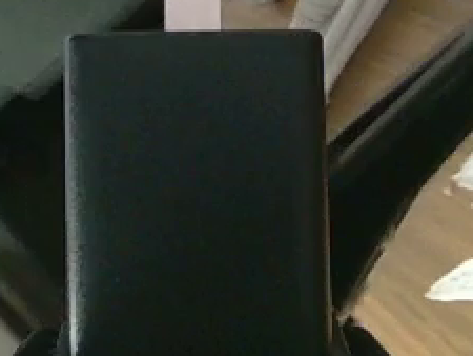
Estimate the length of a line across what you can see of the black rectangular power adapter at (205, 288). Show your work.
True size: about 2.7 cm
Edge pixels: (67, 290), (327, 288)
Size in pixels = sqrt((327 - 67)^2 + (290 - 288)^2) = 260 px
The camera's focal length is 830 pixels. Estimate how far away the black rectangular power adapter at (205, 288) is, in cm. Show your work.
Depth = focal length * true size / size in pixels = 830 * 2.7 / 260 = 8.6 cm
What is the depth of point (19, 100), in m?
0.13
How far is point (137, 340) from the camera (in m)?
0.09
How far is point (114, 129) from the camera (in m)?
0.09
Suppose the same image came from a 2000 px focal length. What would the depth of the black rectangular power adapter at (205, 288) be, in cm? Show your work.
Depth = focal length * true size / size in pixels = 2000 * 2.7 / 260 = 20.8 cm
